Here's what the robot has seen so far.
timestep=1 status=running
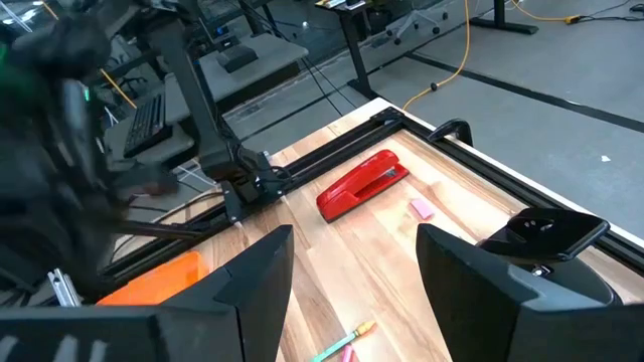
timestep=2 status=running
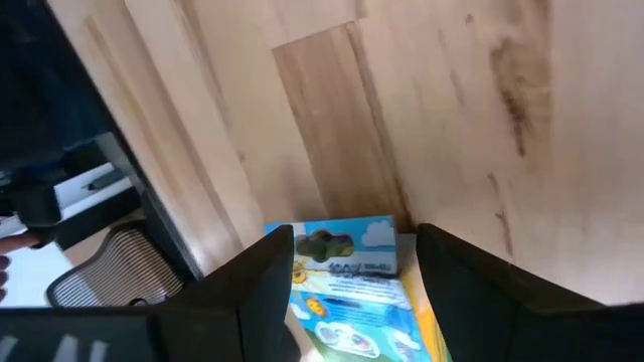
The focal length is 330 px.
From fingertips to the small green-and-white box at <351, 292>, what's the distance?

Something like 2.5 cm.

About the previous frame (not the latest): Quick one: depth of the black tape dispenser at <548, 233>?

That's 33.8 cm.

